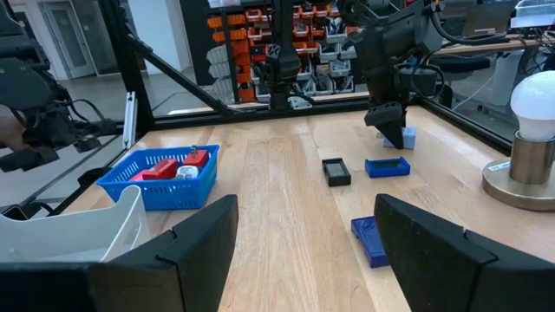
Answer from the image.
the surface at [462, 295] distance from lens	0.061 m.
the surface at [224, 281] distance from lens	0.089 m.
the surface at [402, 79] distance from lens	0.474 m.
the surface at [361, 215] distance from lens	0.356 m.
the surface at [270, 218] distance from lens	0.368 m.
